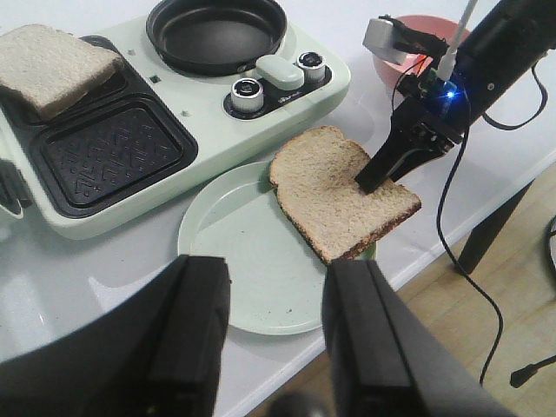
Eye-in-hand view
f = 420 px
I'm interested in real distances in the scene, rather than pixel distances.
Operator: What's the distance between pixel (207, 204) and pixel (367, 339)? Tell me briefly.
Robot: Around 36.0 cm.
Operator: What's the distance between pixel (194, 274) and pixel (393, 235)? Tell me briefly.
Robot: Around 34.9 cm.
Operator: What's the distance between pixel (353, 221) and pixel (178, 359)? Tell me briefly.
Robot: Around 33.4 cm.
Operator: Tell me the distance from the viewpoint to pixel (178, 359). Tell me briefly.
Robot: Roughly 7.6 cm.
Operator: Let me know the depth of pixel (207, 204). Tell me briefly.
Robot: Maybe 43.0 cm.
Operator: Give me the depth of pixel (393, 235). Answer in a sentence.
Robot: It's 42.4 cm away.
